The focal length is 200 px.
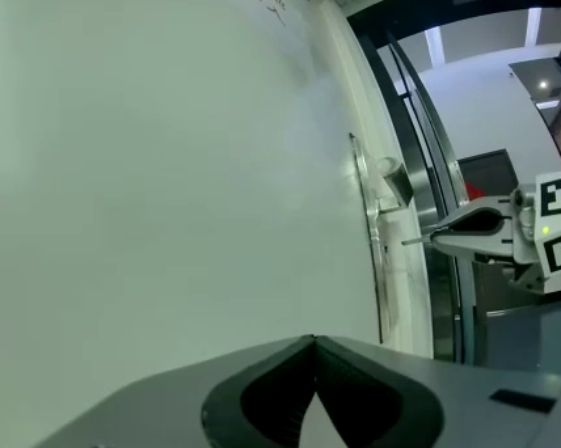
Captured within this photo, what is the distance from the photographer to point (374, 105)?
384mm

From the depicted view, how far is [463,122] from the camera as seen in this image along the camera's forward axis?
2.037 m

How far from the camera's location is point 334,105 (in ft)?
0.919

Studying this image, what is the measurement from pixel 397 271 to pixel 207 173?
12.51 inches

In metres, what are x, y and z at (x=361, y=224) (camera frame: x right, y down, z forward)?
(0.105, 0.000, 0.245)

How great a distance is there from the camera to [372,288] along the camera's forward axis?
23.1 cm

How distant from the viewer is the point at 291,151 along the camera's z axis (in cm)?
16.2

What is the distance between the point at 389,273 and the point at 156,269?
0.297 metres

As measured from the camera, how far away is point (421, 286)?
11.87 inches

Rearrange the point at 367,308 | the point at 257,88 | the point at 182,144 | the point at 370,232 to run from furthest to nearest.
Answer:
the point at 370,232 → the point at 367,308 → the point at 257,88 → the point at 182,144

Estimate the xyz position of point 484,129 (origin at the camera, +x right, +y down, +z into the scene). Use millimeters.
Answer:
(2874, -1479, 1830)

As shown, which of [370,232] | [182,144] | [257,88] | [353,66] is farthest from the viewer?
[353,66]

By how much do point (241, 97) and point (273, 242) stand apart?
106mm

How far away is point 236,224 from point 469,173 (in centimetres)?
332.6

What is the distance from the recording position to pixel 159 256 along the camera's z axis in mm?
76

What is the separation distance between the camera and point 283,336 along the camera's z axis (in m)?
0.112

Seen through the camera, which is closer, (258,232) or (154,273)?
(154,273)

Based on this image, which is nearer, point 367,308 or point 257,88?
point 257,88

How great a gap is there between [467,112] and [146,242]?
150.79 inches

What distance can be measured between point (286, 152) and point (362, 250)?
0.153 m

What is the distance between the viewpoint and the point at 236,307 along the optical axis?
0.313ft

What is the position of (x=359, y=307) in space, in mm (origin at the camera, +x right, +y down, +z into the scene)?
(86, 92, 195)

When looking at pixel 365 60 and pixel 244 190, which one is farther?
pixel 365 60
